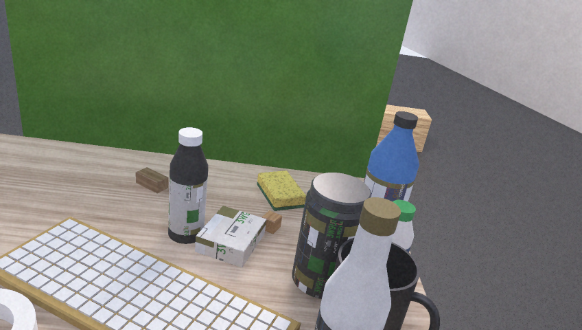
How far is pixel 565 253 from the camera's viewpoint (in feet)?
6.646

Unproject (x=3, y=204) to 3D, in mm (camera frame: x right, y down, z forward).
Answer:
(-416, 57, 673)

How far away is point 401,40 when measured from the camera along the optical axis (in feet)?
3.069

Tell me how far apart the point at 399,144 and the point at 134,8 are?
0.599 metres

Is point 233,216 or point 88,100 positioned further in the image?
point 88,100

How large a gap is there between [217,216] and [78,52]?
518 mm

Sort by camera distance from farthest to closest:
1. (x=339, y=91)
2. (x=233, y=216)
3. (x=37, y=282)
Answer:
1. (x=339, y=91)
2. (x=233, y=216)
3. (x=37, y=282)

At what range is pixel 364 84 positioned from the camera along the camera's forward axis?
978 millimetres

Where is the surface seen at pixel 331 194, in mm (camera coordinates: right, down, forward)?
(47, 35, 538)

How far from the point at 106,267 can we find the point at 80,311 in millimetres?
70

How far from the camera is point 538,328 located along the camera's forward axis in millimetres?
1592

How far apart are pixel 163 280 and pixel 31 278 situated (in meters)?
0.147

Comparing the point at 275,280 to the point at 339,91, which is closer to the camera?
the point at 275,280

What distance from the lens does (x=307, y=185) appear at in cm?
84.5

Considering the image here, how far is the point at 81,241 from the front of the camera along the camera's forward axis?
0.602 meters

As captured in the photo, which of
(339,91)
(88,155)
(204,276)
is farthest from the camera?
(339,91)

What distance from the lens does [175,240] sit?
654mm

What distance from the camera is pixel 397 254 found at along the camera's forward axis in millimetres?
528

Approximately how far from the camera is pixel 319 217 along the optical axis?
0.540 m

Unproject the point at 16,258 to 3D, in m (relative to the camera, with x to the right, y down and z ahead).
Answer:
(-0.331, 0.112, 0.560)

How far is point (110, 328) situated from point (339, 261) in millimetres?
253

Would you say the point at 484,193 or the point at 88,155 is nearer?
the point at 88,155

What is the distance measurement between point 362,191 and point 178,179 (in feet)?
0.781
